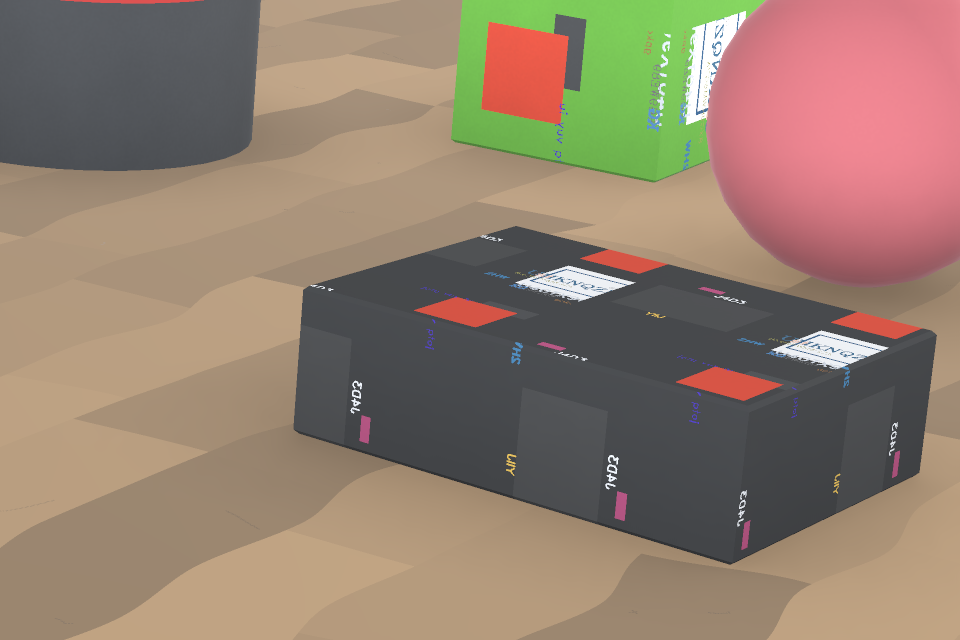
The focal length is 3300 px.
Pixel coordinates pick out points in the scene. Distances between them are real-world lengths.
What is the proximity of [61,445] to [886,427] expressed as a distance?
0.480 feet

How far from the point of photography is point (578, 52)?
810mm

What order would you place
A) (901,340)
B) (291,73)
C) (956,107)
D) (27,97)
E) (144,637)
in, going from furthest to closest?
(291,73)
(27,97)
(956,107)
(901,340)
(144,637)

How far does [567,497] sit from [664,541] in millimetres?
20

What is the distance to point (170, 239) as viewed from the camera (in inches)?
28.36

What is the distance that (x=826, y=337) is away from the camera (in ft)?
1.92

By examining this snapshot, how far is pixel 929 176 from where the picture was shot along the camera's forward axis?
27.27 inches

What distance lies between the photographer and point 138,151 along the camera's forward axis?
77.6 centimetres

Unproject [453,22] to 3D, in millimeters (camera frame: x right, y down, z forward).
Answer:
(-8, -89, 984)

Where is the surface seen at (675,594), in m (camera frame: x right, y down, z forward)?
(0.032, 0.045, 0.535)

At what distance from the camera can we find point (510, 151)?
82.5cm

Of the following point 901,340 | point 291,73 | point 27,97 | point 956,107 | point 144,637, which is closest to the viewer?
point 144,637

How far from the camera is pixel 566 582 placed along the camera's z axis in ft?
1.76

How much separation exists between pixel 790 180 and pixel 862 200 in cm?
1.6

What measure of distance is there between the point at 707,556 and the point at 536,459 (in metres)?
0.04

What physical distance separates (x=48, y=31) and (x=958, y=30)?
8.32 inches

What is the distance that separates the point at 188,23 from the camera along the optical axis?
774mm

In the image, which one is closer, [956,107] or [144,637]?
[144,637]

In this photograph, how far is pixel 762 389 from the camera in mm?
553

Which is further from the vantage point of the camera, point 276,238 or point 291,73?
point 291,73

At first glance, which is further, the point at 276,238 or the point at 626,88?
the point at 626,88

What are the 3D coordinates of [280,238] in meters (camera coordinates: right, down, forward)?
(-0.044, -0.018, 0.729)

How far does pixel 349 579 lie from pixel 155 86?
0.27 metres
